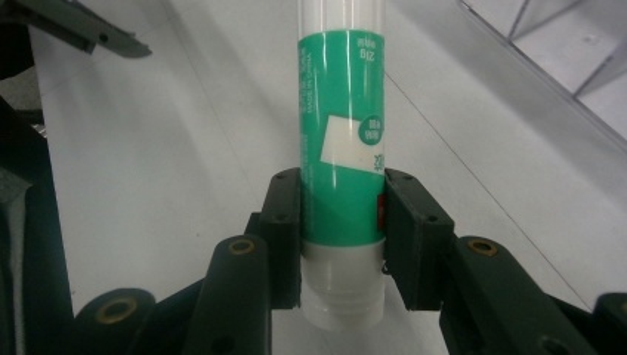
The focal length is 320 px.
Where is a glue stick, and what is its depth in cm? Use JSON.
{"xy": [340, 24], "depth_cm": 8.4}
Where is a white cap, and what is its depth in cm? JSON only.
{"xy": [342, 293], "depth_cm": 8.8}
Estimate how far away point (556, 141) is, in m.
0.14
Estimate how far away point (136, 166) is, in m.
0.18
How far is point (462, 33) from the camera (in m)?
0.17
